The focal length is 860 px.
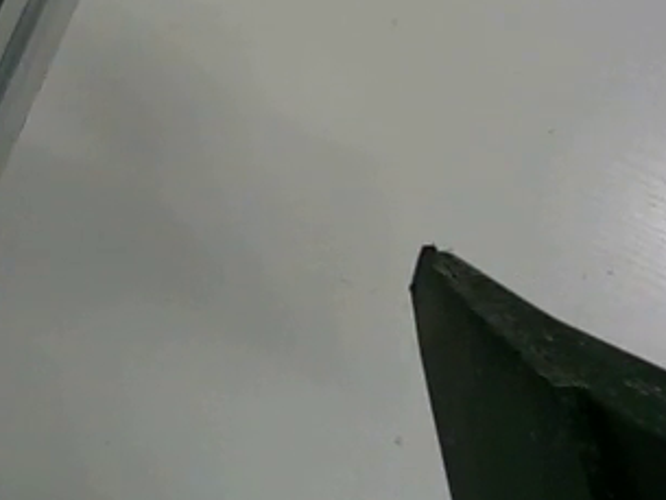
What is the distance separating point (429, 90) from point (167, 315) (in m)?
0.120

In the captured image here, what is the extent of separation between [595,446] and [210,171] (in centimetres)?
23.2

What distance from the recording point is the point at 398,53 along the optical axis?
0.936 ft

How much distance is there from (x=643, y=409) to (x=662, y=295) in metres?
0.211

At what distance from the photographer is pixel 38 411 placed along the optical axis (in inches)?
12.40

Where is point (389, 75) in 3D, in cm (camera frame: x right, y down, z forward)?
(1.9, -5.9, 28.6)

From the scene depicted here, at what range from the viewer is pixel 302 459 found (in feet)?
0.991

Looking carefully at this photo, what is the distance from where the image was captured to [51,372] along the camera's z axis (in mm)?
313

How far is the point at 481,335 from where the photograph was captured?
11.3 centimetres

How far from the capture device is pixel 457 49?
28.2 centimetres

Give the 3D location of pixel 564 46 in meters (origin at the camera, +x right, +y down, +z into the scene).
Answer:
(0.073, -0.065, 0.278)

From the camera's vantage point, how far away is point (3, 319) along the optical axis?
0.314 metres

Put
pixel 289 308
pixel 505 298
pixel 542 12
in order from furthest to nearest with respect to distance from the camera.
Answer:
pixel 289 308 > pixel 542 12 > pixel 505 298

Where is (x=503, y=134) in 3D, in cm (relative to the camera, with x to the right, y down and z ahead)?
(5.5, -3.8, 28.3)

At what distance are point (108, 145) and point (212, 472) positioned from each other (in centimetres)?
12.2

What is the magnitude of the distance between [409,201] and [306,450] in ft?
0.302

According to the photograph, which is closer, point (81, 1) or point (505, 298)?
point (505, 298)

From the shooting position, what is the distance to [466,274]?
129 mm

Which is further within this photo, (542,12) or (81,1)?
(81,1)

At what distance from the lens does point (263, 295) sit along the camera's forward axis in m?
0.299

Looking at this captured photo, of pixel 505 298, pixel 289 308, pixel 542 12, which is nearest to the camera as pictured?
pixel 505 298

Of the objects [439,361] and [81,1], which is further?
[81,1]

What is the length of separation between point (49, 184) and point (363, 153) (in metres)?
0.117
